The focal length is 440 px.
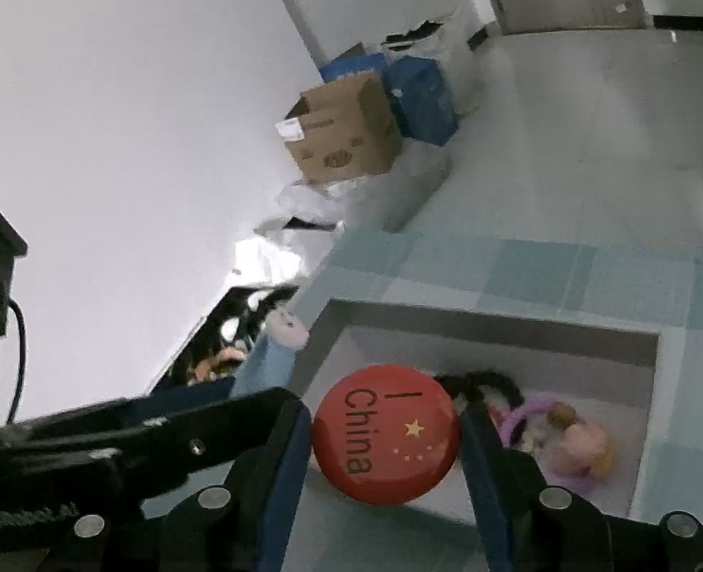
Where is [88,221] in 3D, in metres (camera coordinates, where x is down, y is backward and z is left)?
(-0.148, -0.852, 0.597)

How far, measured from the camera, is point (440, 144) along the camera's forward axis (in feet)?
4.422

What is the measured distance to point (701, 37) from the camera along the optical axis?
1.310 m

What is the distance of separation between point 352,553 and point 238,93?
1139 millimetres

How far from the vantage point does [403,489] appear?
10.5cm

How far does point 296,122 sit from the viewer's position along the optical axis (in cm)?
107.8

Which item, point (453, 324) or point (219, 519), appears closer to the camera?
point (219, 519)

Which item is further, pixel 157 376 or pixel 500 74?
pixel 500 74

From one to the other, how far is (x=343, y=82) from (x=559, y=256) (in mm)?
1005

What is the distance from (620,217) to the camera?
83.0cm

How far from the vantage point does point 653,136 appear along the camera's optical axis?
3.177ft

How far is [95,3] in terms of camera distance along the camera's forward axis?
0.728 metres

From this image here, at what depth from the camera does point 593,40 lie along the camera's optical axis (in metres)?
1.639

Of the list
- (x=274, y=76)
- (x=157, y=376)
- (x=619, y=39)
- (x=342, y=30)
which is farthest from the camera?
(x=619, y=39)

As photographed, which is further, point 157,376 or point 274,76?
point 274,76

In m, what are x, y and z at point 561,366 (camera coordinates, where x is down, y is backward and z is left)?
(0.039, -0.195, -0.103)

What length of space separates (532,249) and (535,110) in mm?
1262

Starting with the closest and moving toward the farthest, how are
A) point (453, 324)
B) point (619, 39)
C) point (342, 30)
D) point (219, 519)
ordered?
1. point (219, 519)
2. point (453, 324)
3. point (342, 30)
4. point (619, 39)

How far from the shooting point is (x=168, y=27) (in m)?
0.884

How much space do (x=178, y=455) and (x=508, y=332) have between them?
156 millimetres

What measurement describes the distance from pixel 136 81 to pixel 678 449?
1.128 meters

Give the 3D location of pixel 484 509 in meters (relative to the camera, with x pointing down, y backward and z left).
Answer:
(0.048, -0.082, -0.028)

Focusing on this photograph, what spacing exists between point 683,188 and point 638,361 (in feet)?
3.097
